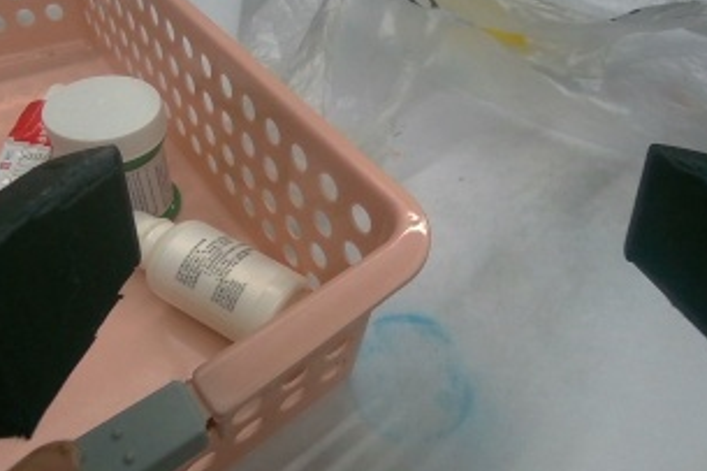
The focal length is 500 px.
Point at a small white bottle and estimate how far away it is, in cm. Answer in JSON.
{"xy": [219, 277], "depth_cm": 16.5}
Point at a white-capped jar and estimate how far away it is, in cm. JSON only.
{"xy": [110, 131], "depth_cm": 17.3}
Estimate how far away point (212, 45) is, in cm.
17.5
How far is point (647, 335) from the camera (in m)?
0.20
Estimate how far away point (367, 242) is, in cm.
14.2
